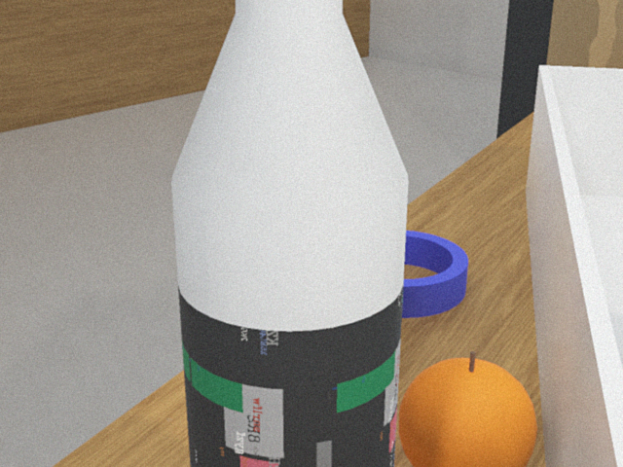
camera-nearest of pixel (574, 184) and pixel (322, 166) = pixel (322, 166)
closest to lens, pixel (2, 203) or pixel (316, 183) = pixel (316, 183)
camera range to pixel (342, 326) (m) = 0.25
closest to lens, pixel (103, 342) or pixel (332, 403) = pixel (332, 403)
